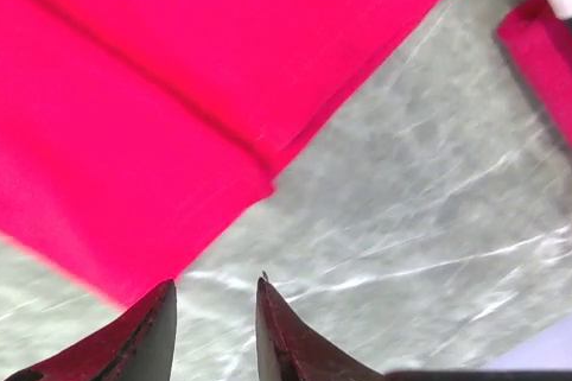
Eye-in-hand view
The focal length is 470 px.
Please say if the red cloth at (101, 105) is on the left or right of the tool. Answer: Left, that's it.
The red fabric at (560, 72) is on the left or the right of the end effector? Answer: Right, as far as I can tell.
How deep is the red fabric at (560, 72) relative to the fingertips, in the gripper's pointing direction? Roughly is fine. Answer: The red fabric at (560, 72) is 9 centimeters ahead.
What's the distance from my viewpoint to the red cloth at (101, 105)? Roughly is fine. Answer: Estimated at 18 centimeters.
